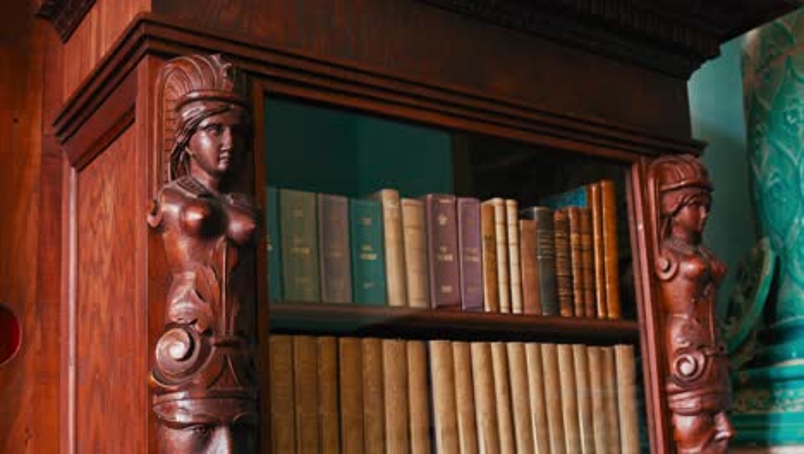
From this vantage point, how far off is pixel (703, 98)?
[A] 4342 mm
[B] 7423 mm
A
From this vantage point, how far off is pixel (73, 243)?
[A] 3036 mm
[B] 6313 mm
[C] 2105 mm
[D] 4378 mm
A
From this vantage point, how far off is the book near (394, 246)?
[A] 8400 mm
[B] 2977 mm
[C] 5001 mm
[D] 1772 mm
B
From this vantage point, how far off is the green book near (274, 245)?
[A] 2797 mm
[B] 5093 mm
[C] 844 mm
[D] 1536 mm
A
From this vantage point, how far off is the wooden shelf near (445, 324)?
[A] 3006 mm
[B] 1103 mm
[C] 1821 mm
A
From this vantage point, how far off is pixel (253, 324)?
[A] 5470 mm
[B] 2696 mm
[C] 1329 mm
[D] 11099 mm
B
